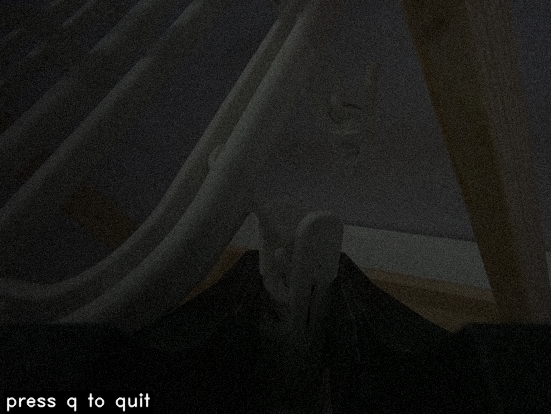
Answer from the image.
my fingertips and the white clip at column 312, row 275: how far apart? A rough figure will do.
4 cm
